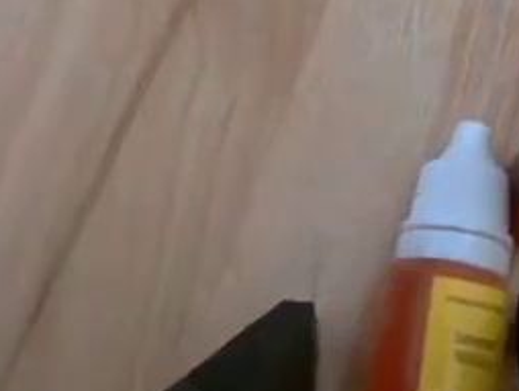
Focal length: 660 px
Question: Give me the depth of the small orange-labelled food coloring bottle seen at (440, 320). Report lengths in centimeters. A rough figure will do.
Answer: 9 cm or so.

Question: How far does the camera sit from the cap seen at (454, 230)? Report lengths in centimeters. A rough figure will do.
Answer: Depth: 10 cm.

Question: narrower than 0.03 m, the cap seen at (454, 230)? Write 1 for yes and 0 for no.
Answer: 1

